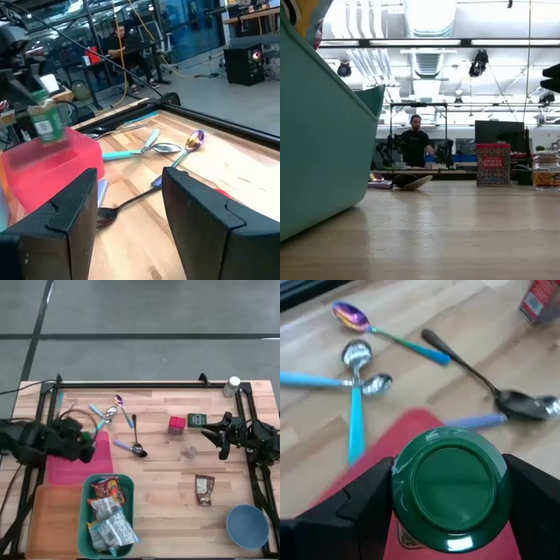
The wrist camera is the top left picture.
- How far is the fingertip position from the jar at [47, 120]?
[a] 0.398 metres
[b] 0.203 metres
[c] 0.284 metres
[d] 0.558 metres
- [a]
